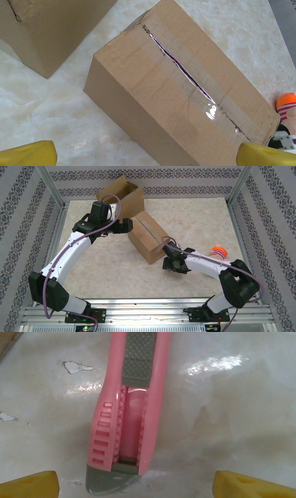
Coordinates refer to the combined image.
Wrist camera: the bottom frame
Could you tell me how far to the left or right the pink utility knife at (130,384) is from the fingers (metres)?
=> Left 0.003 m.
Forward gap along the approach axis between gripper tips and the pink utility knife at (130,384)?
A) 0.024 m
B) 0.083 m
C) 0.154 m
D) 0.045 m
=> A)
